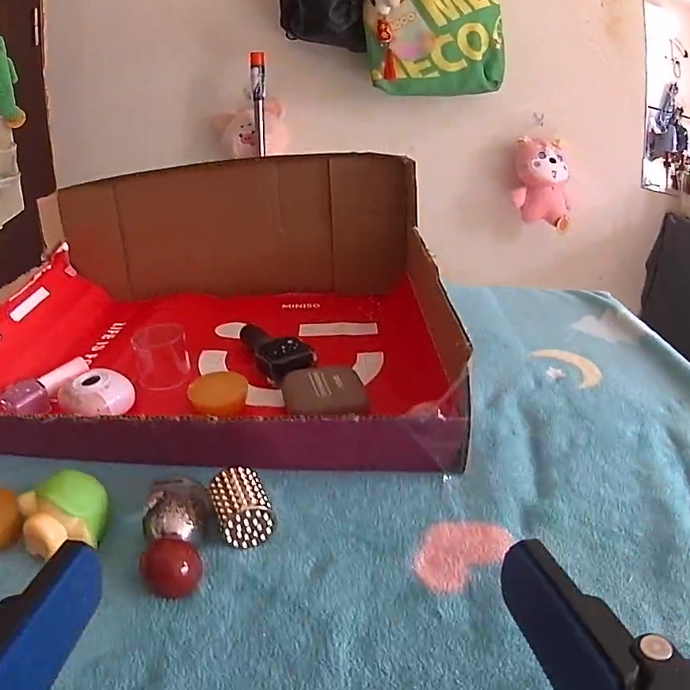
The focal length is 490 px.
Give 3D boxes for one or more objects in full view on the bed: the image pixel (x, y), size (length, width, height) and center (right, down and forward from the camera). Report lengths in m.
- dark red ball: [171, 567]; [0.025, 0.017, 0.020]; [-0.069, 0.092, 0.172] m
- silver round object: [182, 508]; [0.029, 0.025, 0.025]; [-0.073, 0.078, 0.197] m
- gold studded cylinder: [244, 512]; [0.027, 0.023, 0.023]; [-0.046, 0.074, 0.206] m

